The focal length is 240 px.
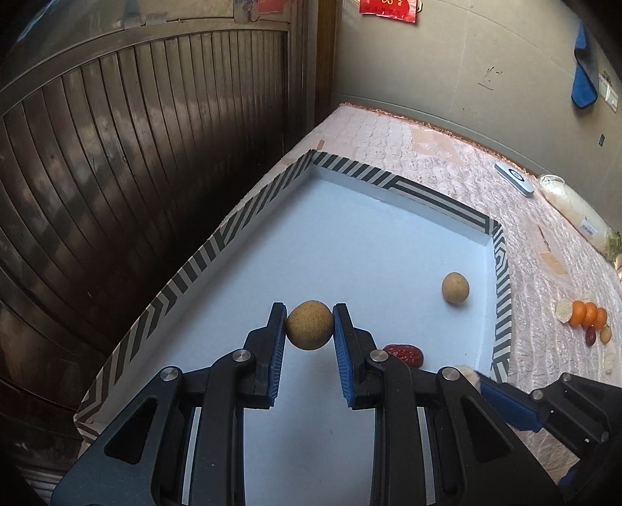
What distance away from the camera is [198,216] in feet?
1.14

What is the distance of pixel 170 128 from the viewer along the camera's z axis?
0.23 metres

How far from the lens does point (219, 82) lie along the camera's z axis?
273 mm

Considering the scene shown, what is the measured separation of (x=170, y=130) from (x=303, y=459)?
13.59 inches

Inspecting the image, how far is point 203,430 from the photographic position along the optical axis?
4.5cm

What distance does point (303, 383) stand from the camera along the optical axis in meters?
0.13

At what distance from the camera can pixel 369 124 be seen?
1.355 feet

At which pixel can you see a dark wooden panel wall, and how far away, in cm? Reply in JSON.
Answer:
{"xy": [136, 156], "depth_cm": 19.9}

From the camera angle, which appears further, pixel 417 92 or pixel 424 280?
pixel 417 92

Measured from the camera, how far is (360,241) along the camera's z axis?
0.687ft

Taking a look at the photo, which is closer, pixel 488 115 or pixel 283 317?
pixel 283 317

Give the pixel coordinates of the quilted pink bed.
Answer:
(544,280)

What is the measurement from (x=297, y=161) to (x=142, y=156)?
17.9cm

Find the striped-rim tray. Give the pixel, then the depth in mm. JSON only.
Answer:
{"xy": [439, 201], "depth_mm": 212}

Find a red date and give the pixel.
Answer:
[404,353]

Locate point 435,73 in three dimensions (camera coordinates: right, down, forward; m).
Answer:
(0.368, -0.518, 0.467)

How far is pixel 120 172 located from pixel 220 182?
7.87 inches

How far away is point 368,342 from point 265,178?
23.6 cm

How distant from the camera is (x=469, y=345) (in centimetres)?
14.6

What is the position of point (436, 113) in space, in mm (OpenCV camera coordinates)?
(392, -428, 556)

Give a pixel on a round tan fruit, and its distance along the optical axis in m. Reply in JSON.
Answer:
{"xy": [310, 326], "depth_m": 0.108}

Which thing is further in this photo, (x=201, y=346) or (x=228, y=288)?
(x=228, y=288)

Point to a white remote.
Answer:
(515,177)
